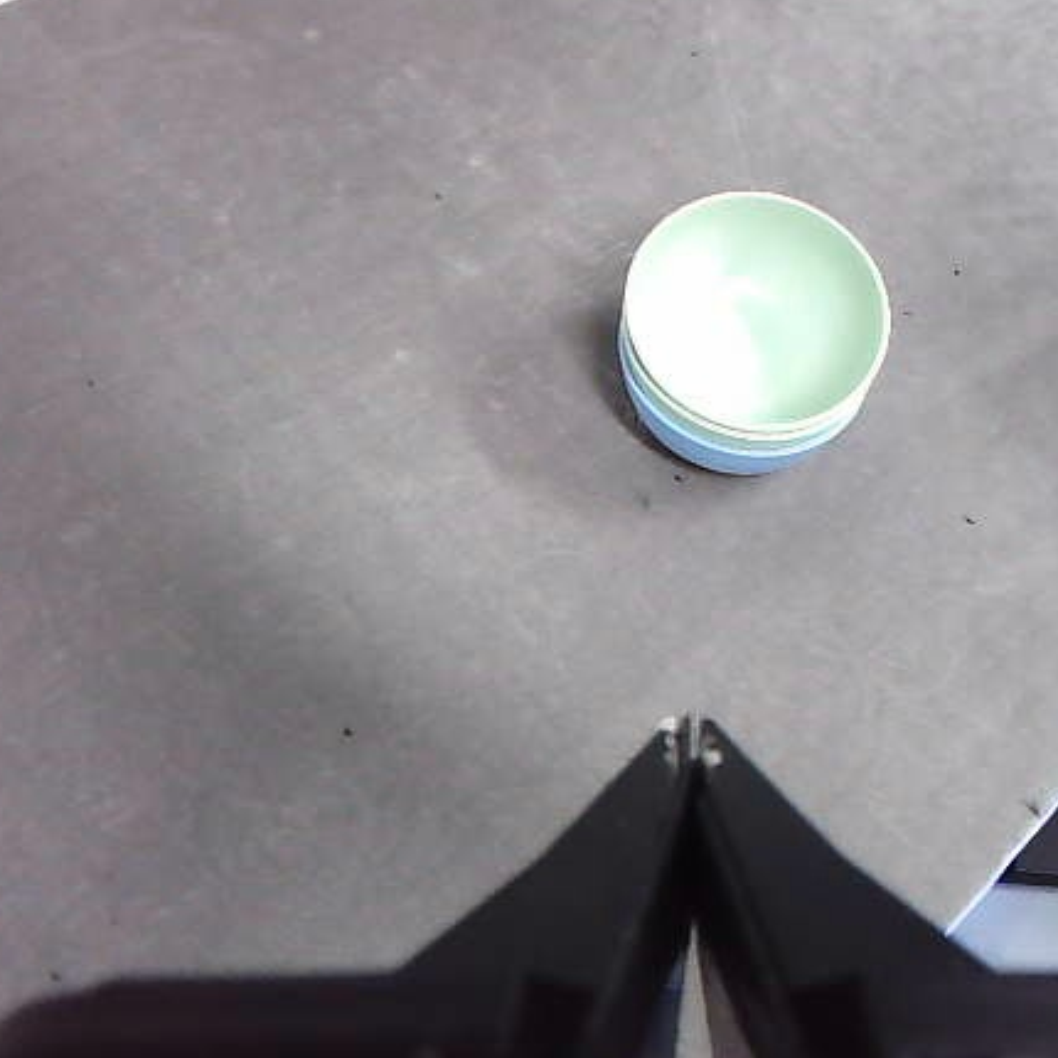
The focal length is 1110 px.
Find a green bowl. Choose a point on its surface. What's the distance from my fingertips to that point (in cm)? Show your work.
Where the fingertips would meet: pixel (688, 758), depth ~ 13.3 cm
Green bowl: pixel (756, 308), depth ~ 65.7 cm
Ahead = object depth - fingertip depth = 65.7 - 13.3 = 52.4 cm
Right of the fingertips ~ 4.0 cm
Down from the fingertips ~ -15.9 cm
Straight-line distance = sqrt(ahead**2 + right**2 + down**2) = sqrt(52.4**2 + 4.0**2 + (-15.9)**2) = 54.9 cm
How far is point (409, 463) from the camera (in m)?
0.604
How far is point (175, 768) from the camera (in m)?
0.505
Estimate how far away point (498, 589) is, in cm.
57.4
